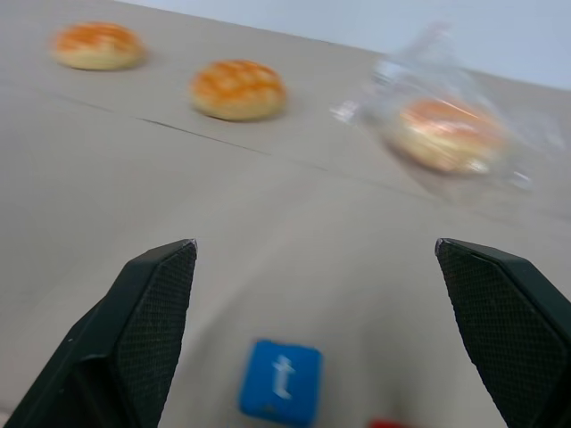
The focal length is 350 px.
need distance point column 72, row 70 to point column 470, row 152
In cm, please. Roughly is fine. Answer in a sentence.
The actual distance between point column 72, row 70 and point column 470, row 152 is close to 41 cm.
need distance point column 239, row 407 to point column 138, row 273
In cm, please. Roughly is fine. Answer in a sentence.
The actual distance between point column 239, row 407 and point column 138, row 273 is close to 9 cm.
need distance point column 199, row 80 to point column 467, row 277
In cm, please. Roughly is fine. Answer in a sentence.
The actual distance between point column 199, row 80 and point column 467, row 277 is close to 31 cm.
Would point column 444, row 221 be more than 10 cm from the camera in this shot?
Yes
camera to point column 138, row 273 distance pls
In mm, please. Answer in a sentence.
Point column 138, row 273 has a depth from the camera of 72 mm.
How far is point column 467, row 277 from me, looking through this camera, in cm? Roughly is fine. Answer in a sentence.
From the viewpoint of this photo, point column 467, row 277 is 9 cm away.
